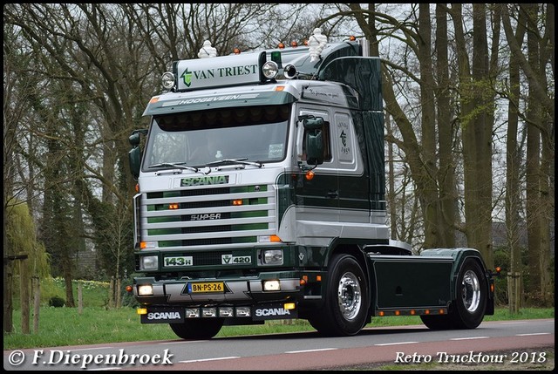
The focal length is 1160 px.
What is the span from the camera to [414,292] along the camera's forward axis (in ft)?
60.2

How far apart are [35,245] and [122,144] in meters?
4.40

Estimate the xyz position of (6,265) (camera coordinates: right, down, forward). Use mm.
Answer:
(-4546, 1309, 19422)

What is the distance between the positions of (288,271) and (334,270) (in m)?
1.02

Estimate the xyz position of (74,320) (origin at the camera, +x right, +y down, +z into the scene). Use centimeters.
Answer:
(-518, 338, 2950)

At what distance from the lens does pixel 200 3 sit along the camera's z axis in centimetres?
3531

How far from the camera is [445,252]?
64.8 ft

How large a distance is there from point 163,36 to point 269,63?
22.9 metres

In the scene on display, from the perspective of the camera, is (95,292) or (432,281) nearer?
(432,281)

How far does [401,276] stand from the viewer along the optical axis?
18109 mm

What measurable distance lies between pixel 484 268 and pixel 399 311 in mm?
3045

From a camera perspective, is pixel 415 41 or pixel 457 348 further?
pixel 415 41

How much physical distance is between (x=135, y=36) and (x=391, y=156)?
11.4m

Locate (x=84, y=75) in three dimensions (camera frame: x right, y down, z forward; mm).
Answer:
(-6554, -3754, 39156)

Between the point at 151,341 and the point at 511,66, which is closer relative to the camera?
the point at 151,341

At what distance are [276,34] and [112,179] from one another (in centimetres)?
1403

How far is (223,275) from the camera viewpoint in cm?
1634

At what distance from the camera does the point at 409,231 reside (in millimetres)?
44438

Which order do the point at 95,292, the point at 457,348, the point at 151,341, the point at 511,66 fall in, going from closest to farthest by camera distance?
the point at 457,348 → the point at 151,341 → the point at 511,66 → the point at 95,292

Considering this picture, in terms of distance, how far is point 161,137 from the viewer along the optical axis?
17109mm

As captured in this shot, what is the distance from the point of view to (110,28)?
38719 mm

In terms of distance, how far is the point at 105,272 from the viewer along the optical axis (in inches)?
1987

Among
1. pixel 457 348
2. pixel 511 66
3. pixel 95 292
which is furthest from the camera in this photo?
pixel 95 292
